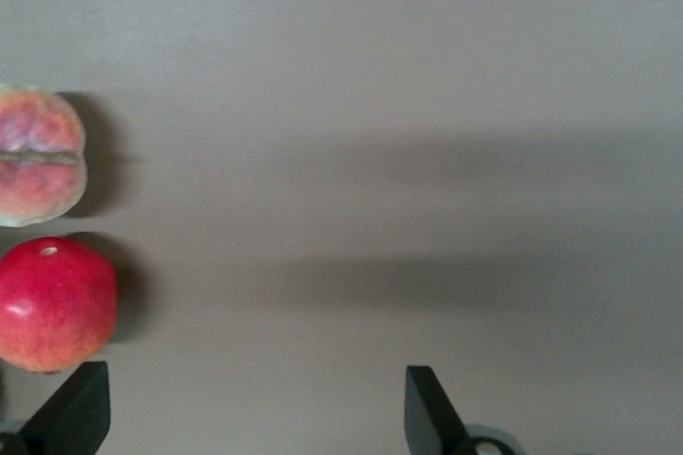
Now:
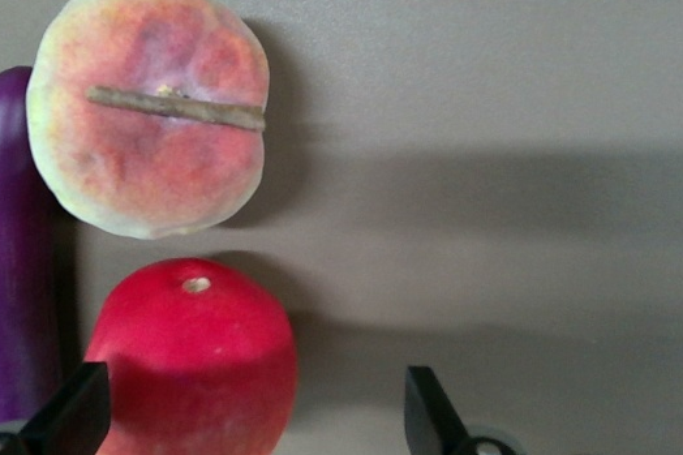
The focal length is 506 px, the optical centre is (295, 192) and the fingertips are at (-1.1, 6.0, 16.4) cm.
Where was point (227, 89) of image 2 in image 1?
[54, 144]
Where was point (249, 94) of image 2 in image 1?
[68, 145]
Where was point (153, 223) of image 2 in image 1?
[16, 218]
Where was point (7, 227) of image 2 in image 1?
out of view
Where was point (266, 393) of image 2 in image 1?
[90, 306]
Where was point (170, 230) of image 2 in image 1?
[28, 221]
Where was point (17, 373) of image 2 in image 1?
out of view
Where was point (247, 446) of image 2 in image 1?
[80, 335]
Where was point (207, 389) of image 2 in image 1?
[53, 304]
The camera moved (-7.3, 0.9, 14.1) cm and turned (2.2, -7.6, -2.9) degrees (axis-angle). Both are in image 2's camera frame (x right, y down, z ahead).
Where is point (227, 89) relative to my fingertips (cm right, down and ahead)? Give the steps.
Same point in image 1: (54, 144)
Lens distortion: small
Corrected for the turn = (54, 144) rotated by (-2.2, 7.6, 2.9) degrees = (135, 156)
Disparity in x = 135 − 227 = -92 px
Pixels from centre = 135 − 295 = -160 px
Depth = (focal length × move right − pixels from centre × move ahead) ÷ disparity = (506 × (-7.3) − (-160) × 14.1) ÷ (-92) = (-3693.8 − (-2256)) ÷ (-92) = -1437.8 ÷ (-92) = 15.6 cm
Right of the camera = (x − centre x) × depth ÷ focal length = (227 − 295) × 15.6 ÷ 506 = -2.1 cm
Down from the camera = (y − centre y) × depth ÷ focal length = (89 − 192) × 15.6 ÷ 506 = -3.2 cm
Offset = (right, down, depth) − fingertips = (-2.1, -3.2, 15.6) − (-1.1, 6.0, 16.4) = (-1.0, -9.2, -0.8) cm
Between the fingers? no
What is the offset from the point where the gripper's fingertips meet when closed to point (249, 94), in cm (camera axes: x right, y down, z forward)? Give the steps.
Same point in image 1: (68, 145)
Lens distortion: small
Corrected for the turn = (68, 145) rotated by (-2.2, 7.6, 2.9) degrees = (147, 157)
Disparity in x = 147 − 249 = -102 px
Pixels from centre = 147 − 295 = -148 px
Depth = (focal length × move right − pixels from centre × move ahead) ÷ disparity = (506 × (-7.3) − (-148) × 14.1) ÷ (-102) = (-3693.8 − (-2086.8)) ÷ (-102) = -1607 ÷ (-102) = 15.8 cm
Right of the camera = (x − centre x) × depth ÷ focal length = (249 − 295) × 15.8 ÷ 506 = -1.4 cm
Down from the camera = (y − centre y) × depth ÷ focal length = (94 − 192) × 15.8 ÷ 506 = -3.1 cm
Offset = (right, down, depth) − fingertips = (-1.4, -3.1, 15.8) − (-1.1, 6.0, 16.4) = (-0.3, -9.1, -0.6) cm
Between the fingers? no
